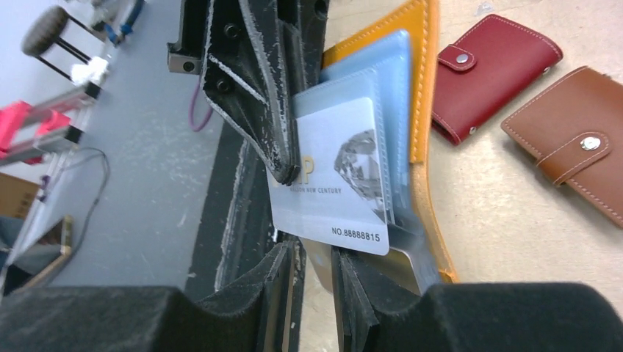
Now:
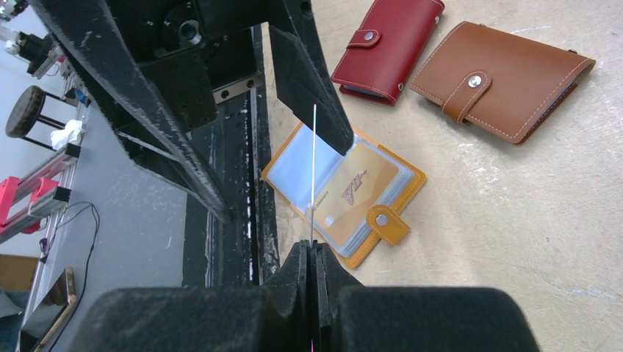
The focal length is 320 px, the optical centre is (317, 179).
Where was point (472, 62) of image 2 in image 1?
[590, 120]
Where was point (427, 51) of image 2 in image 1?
[526, 88]
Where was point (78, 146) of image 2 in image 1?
[99, 87]
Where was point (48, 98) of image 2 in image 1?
[72, 24]
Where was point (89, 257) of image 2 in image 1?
[92, 211]
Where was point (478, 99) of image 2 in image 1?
[590, 165]
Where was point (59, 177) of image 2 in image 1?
[72, 115]
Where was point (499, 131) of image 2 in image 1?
[610, 210]
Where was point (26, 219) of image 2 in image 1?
[30, 151]
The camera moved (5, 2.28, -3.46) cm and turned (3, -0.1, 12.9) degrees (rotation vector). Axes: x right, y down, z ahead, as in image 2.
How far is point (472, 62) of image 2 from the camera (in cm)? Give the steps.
Same point in image 1: (590, 120)
Lens distortion: small
Without the rotation = (590, 120) rotated by (-3, 0.1, -12.9) degrees = (569, 78)
Parallax in x = 569 − 472 = 97 px
Pixels from centre = 569 − 317 = 252 px
Depth = (focal length × move right − pixels from centre × move ahead) / parallax = (320 × 5 − 252 × (-3.46)) / 97 = (1600 − (-871.92)) / 97 = 2471.92 / 97 = 25.5 cm
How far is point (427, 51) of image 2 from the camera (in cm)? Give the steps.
Same point in image 1: (526, 88)
Lens distortion: small
Without the rotation = (526, 88) rotated by (-3, 0.1, -12.9) degrees = (500, 62)
Parallax in x = 500 − 427 = 73 px
Pixels from centre = 500 − 317 = 183 px
Depth = (focal length × move right − pixels from centre × move ahead) / parallax = (320 × 5 − 183 × (-3.46)) / 73 = (1600 − (-633.18)) / 73 = 2233.18 / 73 = 30.6 cm
